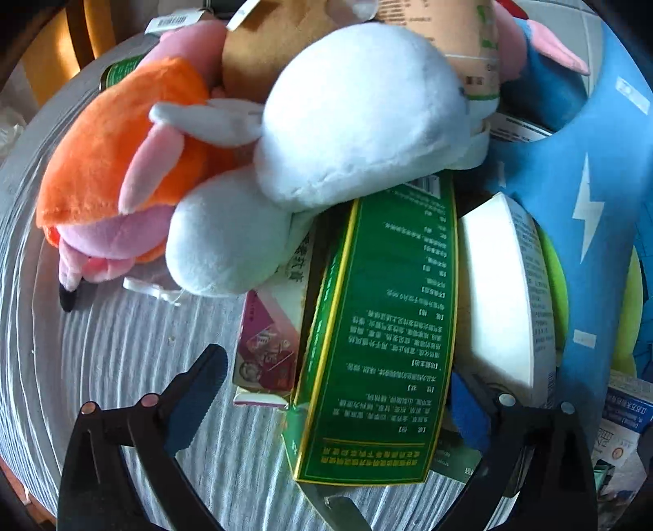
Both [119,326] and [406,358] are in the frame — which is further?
[119,326]

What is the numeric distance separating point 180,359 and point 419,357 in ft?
0.484

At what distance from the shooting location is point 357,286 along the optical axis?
0.094 meters

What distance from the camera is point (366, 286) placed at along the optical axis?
0.310 feet

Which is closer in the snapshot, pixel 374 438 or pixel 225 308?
pixel 374 438

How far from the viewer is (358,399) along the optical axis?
81 mm

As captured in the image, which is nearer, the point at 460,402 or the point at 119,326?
the point at 460,402

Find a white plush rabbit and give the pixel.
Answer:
(351, 118)

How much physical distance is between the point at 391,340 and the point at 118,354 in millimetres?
185

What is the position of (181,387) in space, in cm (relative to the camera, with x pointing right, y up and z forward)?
(-4.8, -3.7, 6.8)

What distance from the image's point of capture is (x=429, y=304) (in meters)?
0.098

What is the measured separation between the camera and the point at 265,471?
0.131m

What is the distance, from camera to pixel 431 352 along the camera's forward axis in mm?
92

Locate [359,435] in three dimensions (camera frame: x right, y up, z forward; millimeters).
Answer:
(12, -57, 76)

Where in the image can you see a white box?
[498,293]

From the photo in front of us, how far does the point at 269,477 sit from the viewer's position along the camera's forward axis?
0.426ft

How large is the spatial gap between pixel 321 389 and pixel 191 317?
0.384ft

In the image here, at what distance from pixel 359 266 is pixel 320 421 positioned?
5.9cm

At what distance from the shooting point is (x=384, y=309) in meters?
0.093
